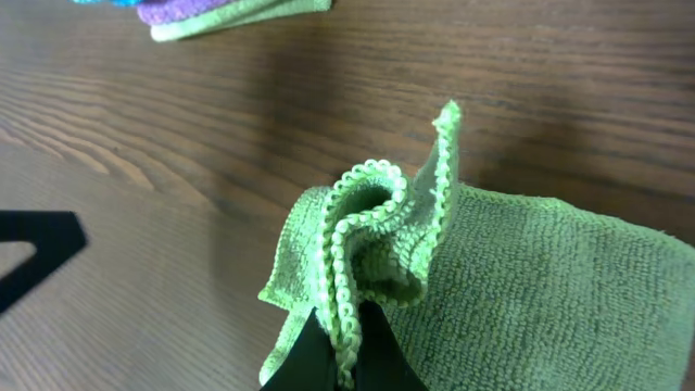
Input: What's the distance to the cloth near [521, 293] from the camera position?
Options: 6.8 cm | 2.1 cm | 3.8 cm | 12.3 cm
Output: 12.3 cm
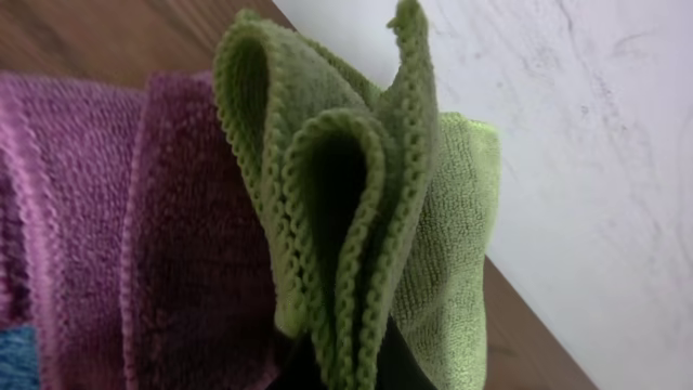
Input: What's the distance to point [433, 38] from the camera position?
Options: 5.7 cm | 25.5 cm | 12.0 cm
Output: 25.5 cm
